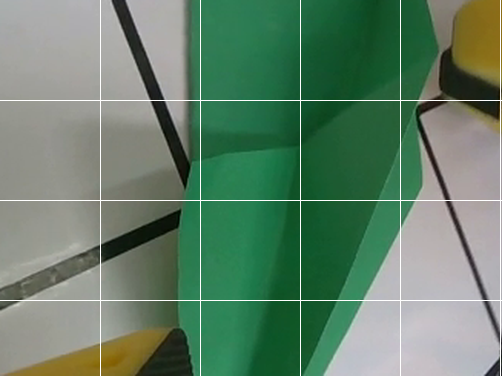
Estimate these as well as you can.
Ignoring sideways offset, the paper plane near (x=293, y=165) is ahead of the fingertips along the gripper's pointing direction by 81 millimetres.
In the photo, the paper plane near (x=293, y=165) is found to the left of the gripper.
